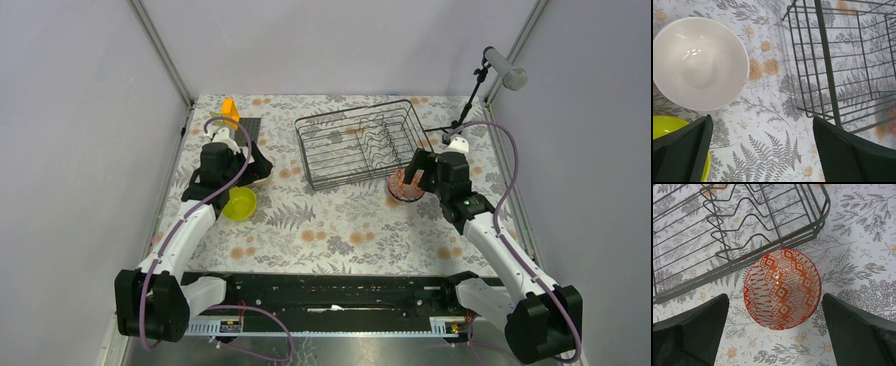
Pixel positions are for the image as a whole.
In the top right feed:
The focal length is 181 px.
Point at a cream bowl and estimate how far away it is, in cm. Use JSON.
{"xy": [698, 62], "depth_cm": 27.3}
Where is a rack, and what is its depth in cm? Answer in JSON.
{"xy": [858, 56], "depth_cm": 43.6}
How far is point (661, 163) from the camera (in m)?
0.076
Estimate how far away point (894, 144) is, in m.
0.472
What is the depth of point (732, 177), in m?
0.285
